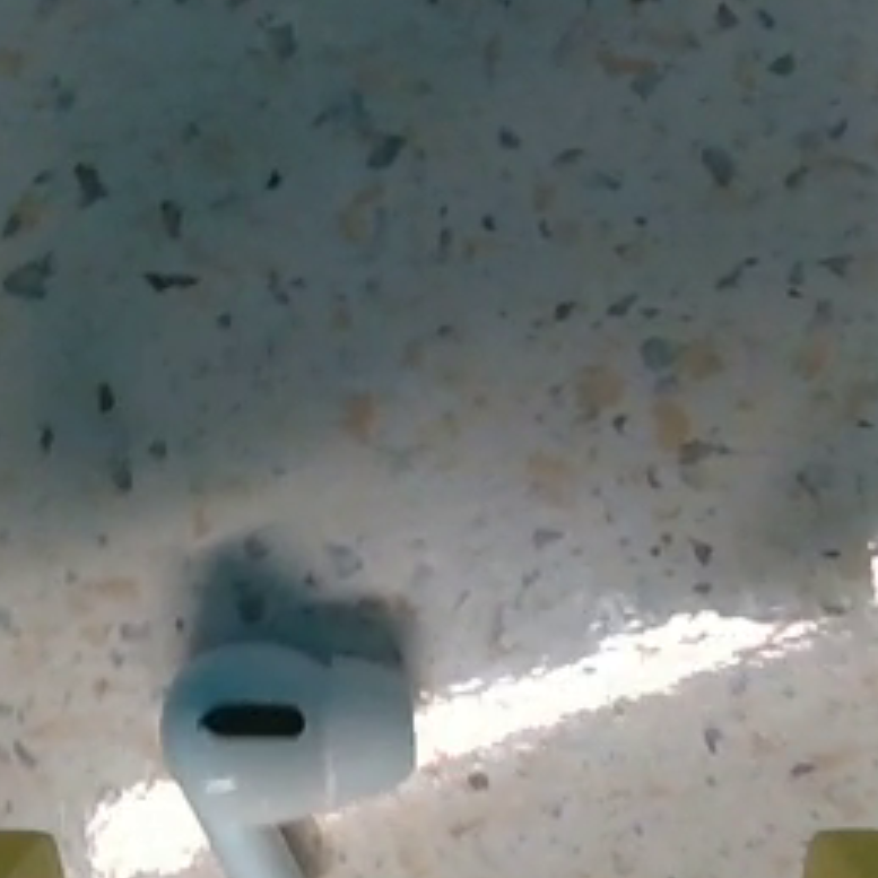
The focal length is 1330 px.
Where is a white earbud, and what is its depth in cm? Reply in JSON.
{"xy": [276, 733], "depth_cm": 10.9}
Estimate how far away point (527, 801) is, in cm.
12.5
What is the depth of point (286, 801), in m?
0.111
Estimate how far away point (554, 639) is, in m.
0.119
